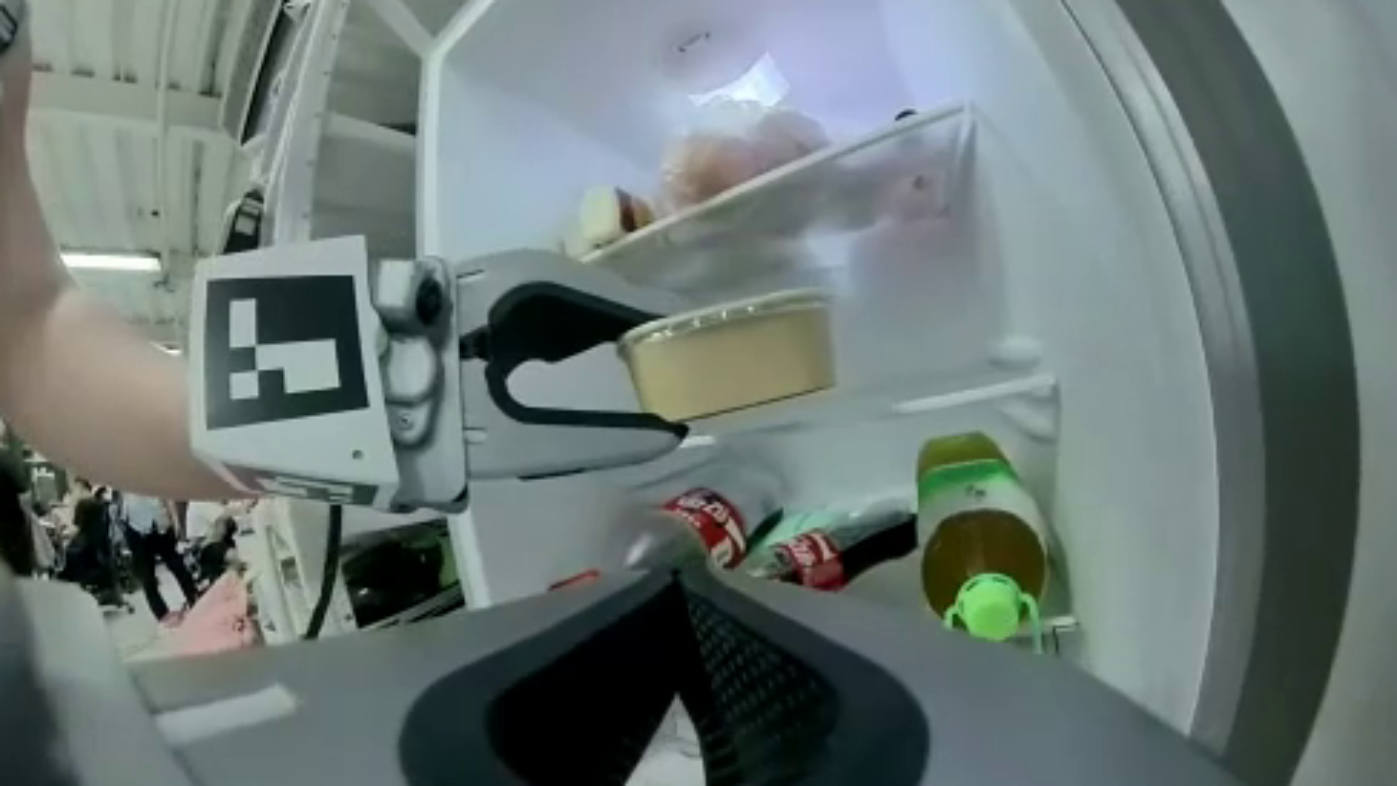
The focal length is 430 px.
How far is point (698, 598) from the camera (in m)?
0.097
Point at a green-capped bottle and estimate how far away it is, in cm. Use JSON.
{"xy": [979, 517], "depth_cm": 24.5}
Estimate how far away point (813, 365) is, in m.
0.199
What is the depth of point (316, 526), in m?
0.278
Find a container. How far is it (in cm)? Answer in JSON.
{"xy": [761, 348], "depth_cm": 19.4}
